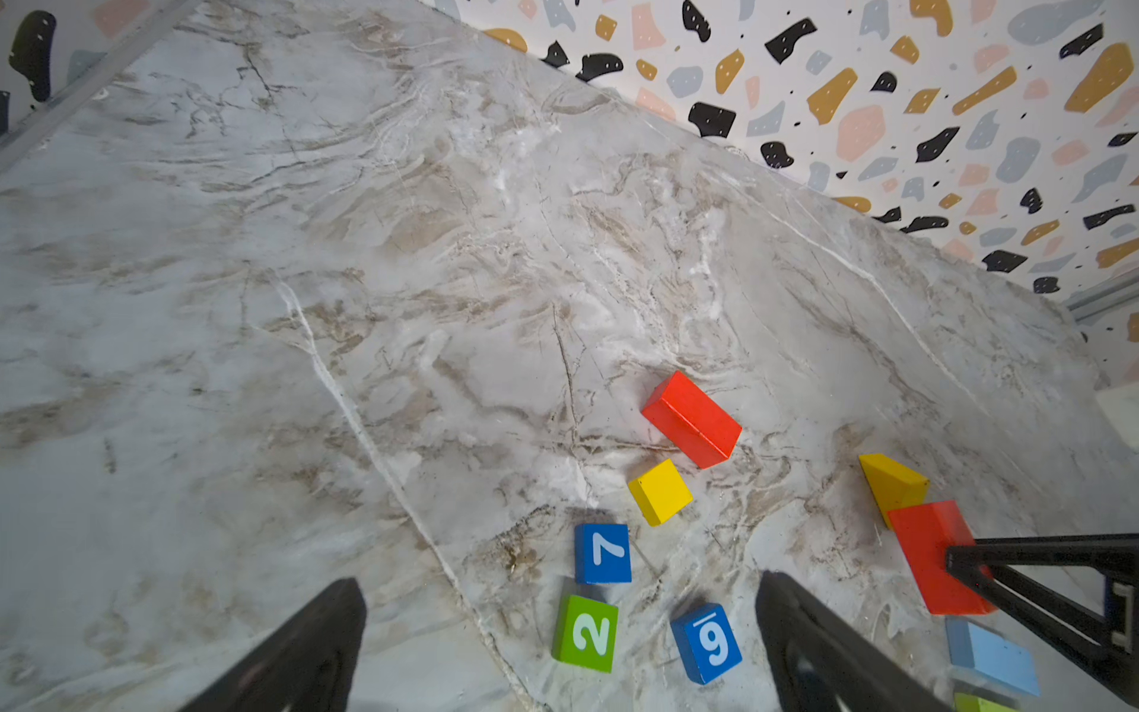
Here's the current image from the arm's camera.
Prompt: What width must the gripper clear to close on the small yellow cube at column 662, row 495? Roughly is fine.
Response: 3 centimetres

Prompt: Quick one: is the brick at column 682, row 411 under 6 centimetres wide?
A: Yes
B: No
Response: A

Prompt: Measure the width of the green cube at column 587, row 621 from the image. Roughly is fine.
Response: 3 centimetres

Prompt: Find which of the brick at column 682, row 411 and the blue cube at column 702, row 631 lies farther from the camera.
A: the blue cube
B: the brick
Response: B

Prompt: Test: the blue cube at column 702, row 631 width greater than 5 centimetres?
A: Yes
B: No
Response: B

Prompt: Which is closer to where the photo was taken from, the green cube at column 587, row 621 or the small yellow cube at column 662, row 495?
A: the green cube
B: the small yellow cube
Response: A

